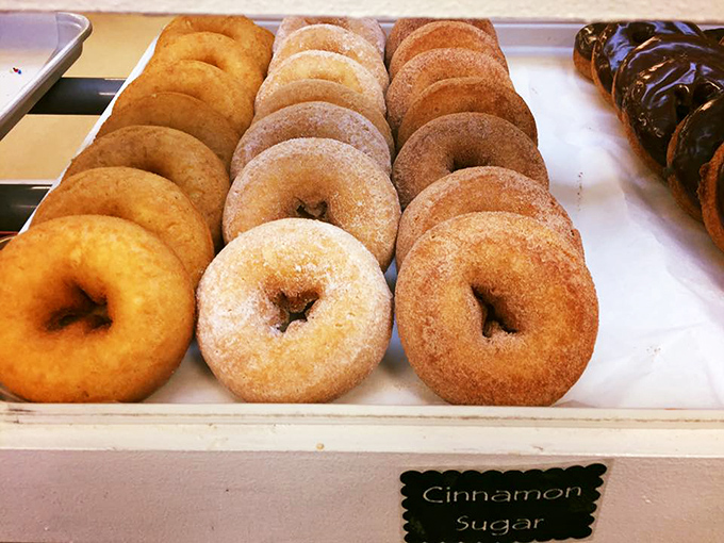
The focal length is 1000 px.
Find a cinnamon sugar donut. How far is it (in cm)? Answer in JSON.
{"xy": [495, 310], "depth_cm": 41.9}
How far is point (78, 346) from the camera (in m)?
0.398
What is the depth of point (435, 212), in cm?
45.0
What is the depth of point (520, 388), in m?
0.396
